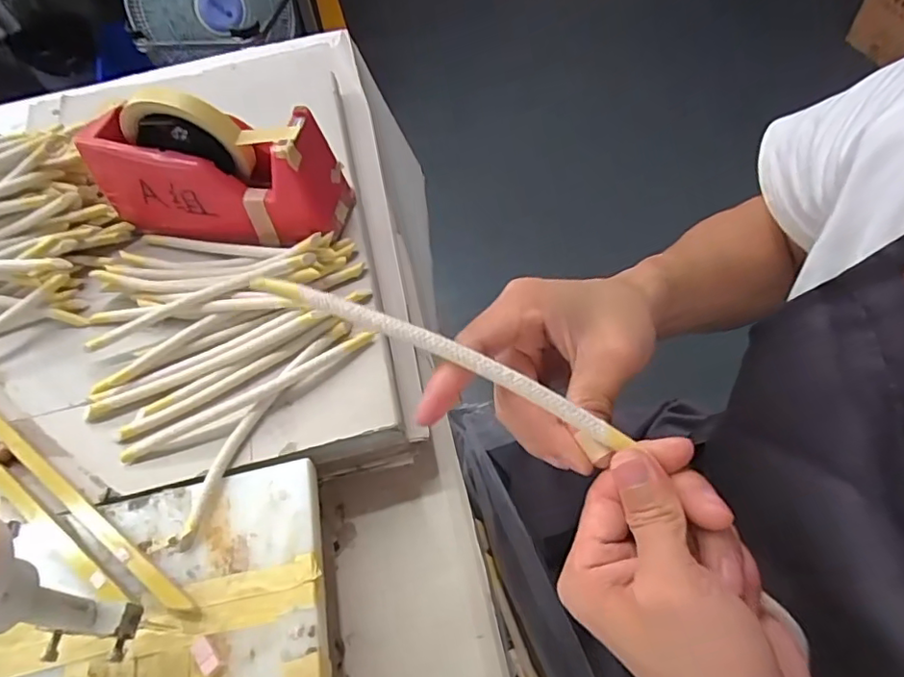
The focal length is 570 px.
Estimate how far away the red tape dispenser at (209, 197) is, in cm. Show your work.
Opposite edges: (80, 156), (351, 186)
True span: about 22.3 cm
Span in the image = sqrt((351 - 80)^2 + (186 - 156)^2) = 273 px
Distance = focal length * true span / span in the image = 570 * 22.3 / 273 = 46.6 cm
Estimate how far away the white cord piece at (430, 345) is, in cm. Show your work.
Opposite edges: (267, 278), (635, 446)
True span: about 18.9 cm
Span in the image = sqrt((635 - 267)^2 + (446 - 278)^2) = 405 px
Distance = focal length * true span / span in the image = 570 * 18.9 / 405 = 26.6 cm
